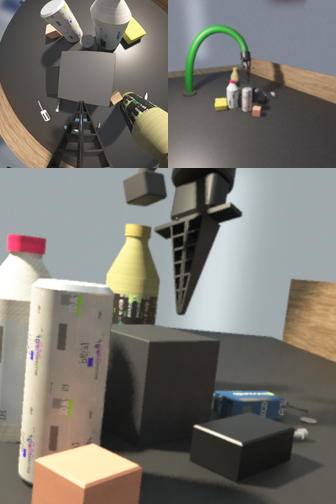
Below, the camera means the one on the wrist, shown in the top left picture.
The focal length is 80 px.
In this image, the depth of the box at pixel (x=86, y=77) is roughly 11.9 cm.
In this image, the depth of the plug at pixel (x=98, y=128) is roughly 20.7 cm.
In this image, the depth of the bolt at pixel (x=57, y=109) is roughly 23.4 cm.
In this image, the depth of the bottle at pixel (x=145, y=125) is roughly 6.0 cm.
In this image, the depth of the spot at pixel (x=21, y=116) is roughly 31.3 cm.
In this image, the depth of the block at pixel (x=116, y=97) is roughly 17.7 cm.
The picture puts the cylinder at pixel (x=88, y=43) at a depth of 14.6 cm.
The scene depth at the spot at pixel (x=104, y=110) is 20.8 cm.
